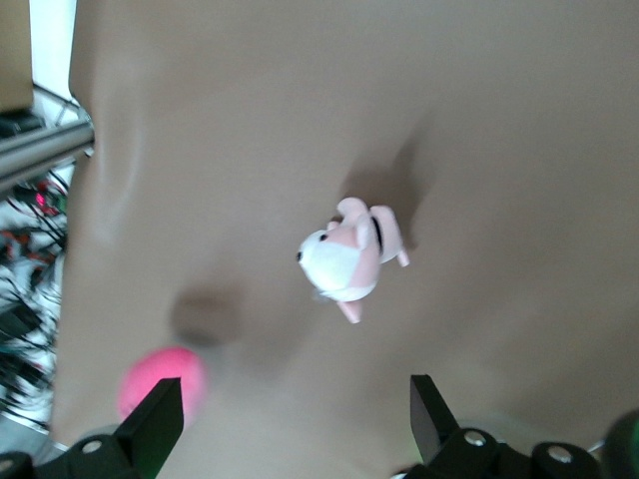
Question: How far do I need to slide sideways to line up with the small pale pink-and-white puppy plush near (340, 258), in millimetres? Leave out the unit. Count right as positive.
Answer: +39

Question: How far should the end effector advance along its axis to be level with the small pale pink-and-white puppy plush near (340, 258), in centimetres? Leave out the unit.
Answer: 34.5

